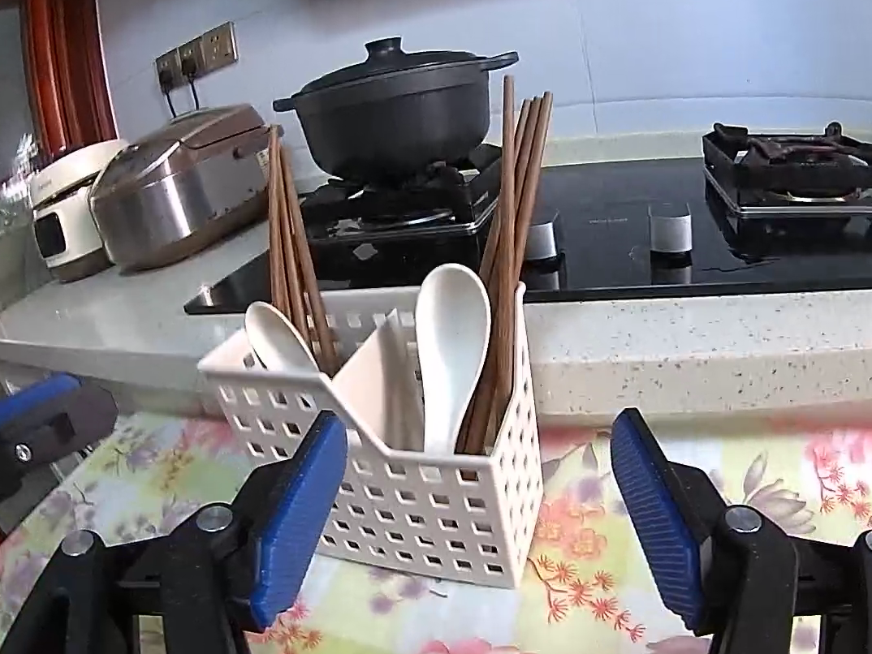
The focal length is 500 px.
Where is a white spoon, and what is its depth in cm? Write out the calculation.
Position in the image: (455, 319)
Endpoints: (419, 359), (484, 359)
Span in the image = 484 − 419 = 65 px
Actual span ≈ 3.0 cm
Distance from the camera = focal length × actual span / span in the image = 500 × 3.0 / 65 = 23.1 cm
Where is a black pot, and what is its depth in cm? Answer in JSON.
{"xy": [395, 114], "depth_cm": 47.1}
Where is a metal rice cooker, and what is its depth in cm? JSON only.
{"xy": [192, 179], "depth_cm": 63.9}
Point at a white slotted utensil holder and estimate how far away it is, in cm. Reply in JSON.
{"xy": [436, 517], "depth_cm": 21.9}
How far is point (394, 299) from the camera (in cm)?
26.5
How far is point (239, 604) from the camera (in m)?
0.062
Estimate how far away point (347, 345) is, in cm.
28.3
